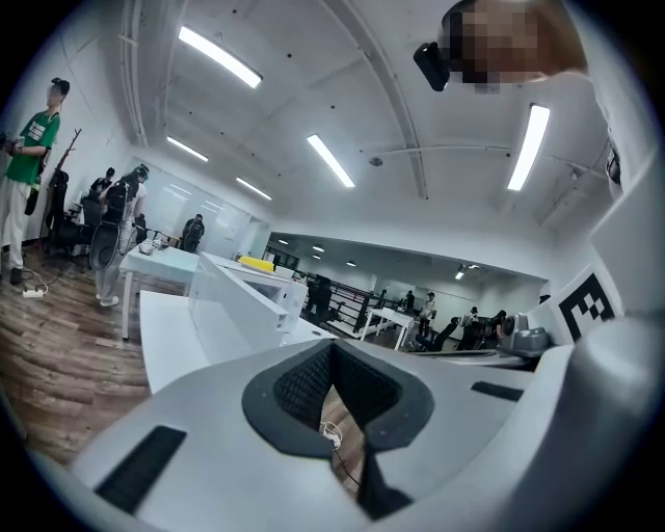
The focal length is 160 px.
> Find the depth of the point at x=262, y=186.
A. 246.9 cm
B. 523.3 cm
B.
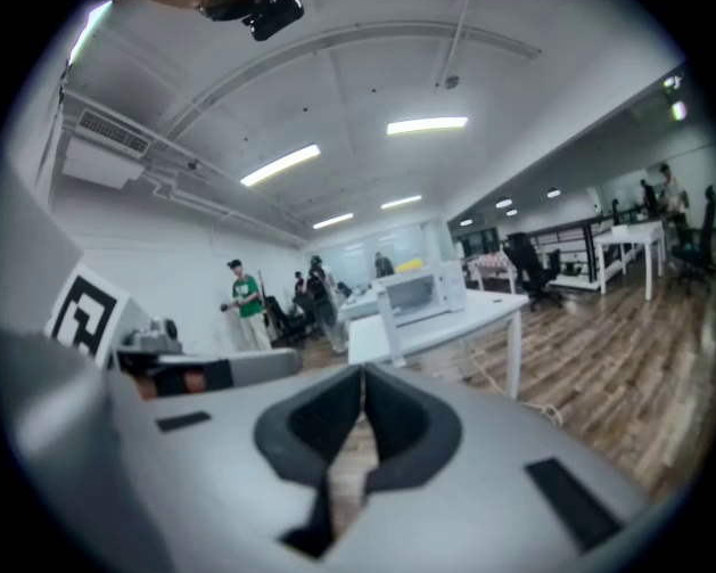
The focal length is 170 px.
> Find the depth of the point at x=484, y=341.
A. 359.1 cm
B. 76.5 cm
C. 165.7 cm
C.
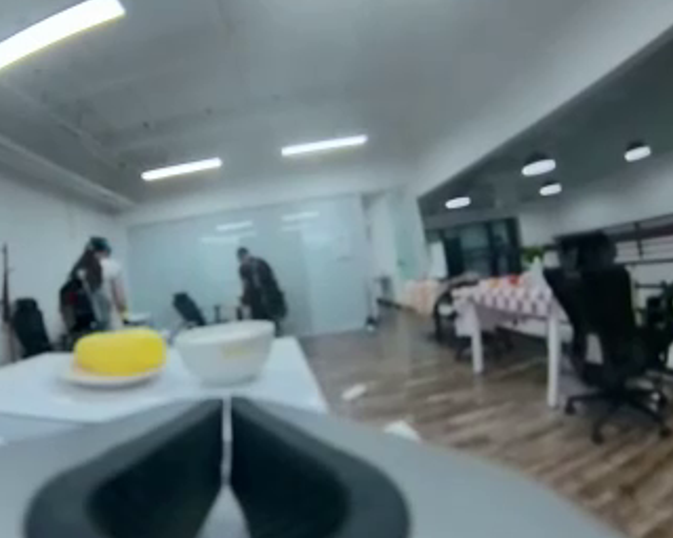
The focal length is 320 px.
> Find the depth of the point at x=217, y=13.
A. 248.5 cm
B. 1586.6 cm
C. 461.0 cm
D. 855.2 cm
A.
